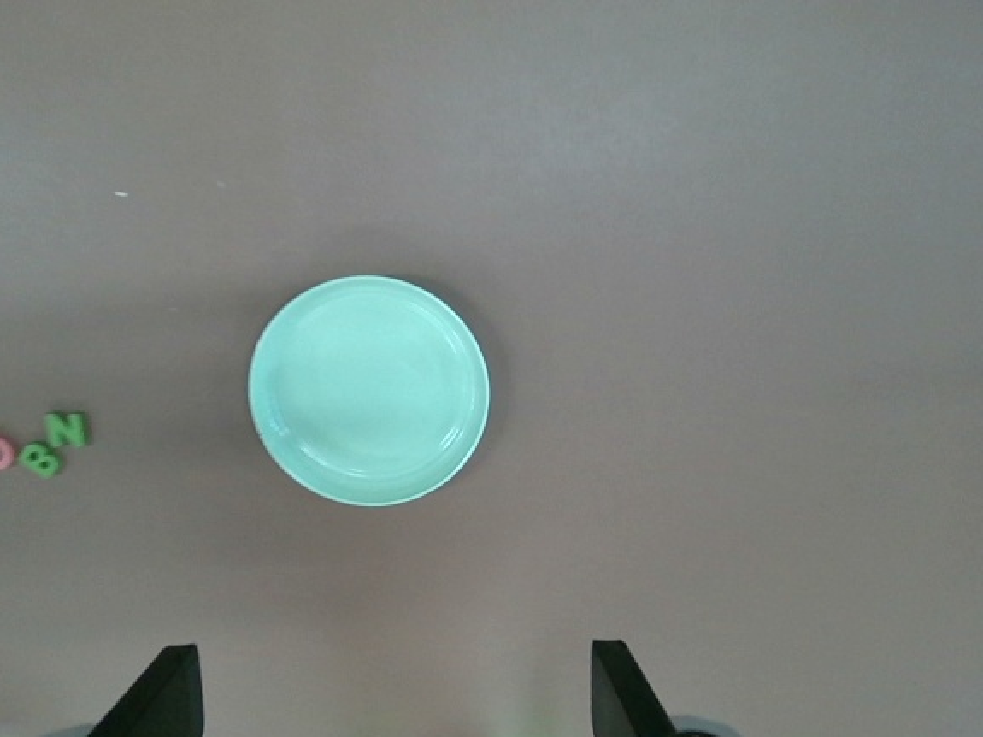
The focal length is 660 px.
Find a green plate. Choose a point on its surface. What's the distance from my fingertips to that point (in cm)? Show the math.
Where the fingertips would meet: pixel (396, 654), depth ≈ 16.4 cm
Green plate: pixel (370, 380), depth ≈ 56.4 cm
Forward = object depth - fingertip depth = 56.4 - 16.4 = 40.0 cm
Right of the fingertips ≈ -4.8 cm
Down from the fingertips ≈ -8.8 cm
Distance = sqrt(forward^2 + right^2 + down^2) = sqrt(40.0^2 + (-4.8)^2 + (-8.8)^2) = 41.2 cm
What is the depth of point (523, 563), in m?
0.619
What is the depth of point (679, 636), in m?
0.642
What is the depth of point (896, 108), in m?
0.500
